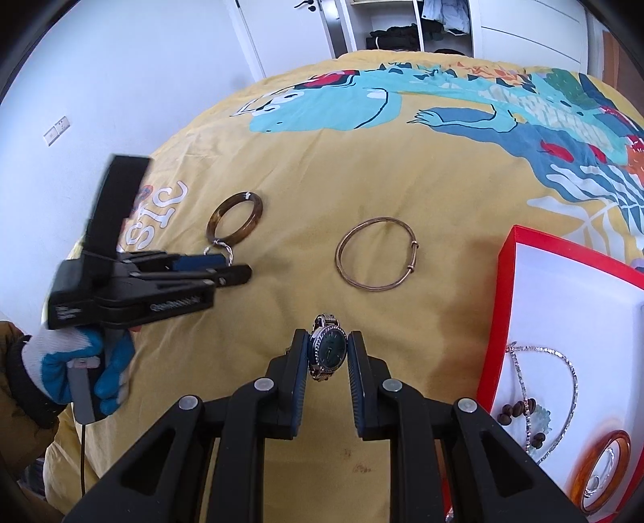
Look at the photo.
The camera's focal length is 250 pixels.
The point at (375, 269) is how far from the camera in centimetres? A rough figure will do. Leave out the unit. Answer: 19
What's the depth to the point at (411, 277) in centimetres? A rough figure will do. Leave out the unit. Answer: 18
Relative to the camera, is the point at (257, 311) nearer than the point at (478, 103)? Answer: yep
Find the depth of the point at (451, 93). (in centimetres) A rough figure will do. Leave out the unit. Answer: 35
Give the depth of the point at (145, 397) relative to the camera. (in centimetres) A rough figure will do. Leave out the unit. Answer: 16
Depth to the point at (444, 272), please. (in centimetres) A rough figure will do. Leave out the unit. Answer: 17
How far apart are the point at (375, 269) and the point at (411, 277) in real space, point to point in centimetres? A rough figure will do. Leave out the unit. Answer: 3
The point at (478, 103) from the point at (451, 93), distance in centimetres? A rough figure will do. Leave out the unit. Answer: 7
